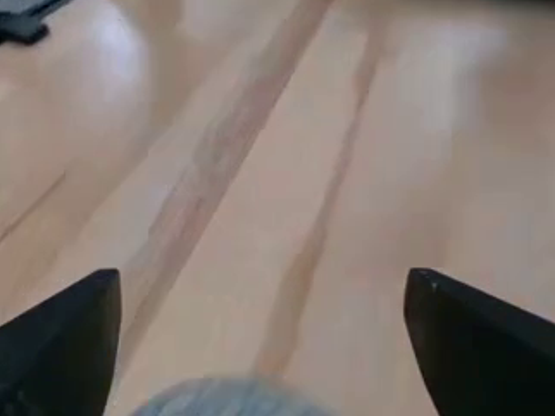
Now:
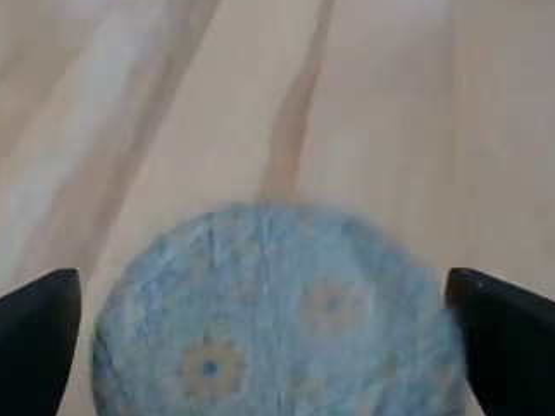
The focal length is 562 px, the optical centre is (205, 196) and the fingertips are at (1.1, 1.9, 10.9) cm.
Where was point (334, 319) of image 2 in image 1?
out of view
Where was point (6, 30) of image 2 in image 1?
[51, 153]
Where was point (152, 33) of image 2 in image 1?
[183, 176]
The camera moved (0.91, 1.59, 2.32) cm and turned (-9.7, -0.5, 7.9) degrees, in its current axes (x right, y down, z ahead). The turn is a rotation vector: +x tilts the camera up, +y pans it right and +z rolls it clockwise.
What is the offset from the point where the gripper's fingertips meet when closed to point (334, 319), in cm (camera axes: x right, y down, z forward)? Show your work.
Match in image 1: out of view, so can't triangulate
Estimated depth ≈ 8.6 cm
Right of the camera = (x - centre x) × depth / focal length = (334 - 205) × 8.6 / 562 = 2.0 cm
Down from the camera = (y - centre y) × depth / focal length = (319 - 196) × 8.6 / 562 = 1.9 cm
From the fingertips = (right, down, depth) - fingertips = (2.0, 1.9, 8.6) - (1.1, 1.9, 10.9) = (0.9, 0.0, -2.3) cm
Would the fingertips close on that exact spot? yes
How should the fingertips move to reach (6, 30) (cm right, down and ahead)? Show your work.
Match in image 1: (51, 153)
Lens distortion: small
Corrected for the turn = (51, 153) rotated by (9.7, 0.5, -7.9) degrees = (41, 78)
Parallax in y = 78 - 30 = 48 px
Pixels from centre = 78 - 196 = -118 px
Depth = (focal length × move down - pixels from centre × move ahead) / parallax = (562 × 1.59 - (-118) × 2.32) / 48 = (893.58 - (-273.76)) / 48 = 1167.34 / 48 = 24.3 cm
Right of the camera = (x - centre x) × depth / focal length = (6 - 205) × 24.3 / 562 = -8.6 cm
Down from the camera = (y - centre y) × depth / focal length = (30 - 196) × 24.3 / 562 = -7.2 cm
From the fingertips = (right, down, depth) - fingertips = (-8.6, -7.2, 24.3) - (1.1, 1.9, 10.9) = (-9.7, -9.1, 13.4) cm
Would the fingertips close on that exact spot? no
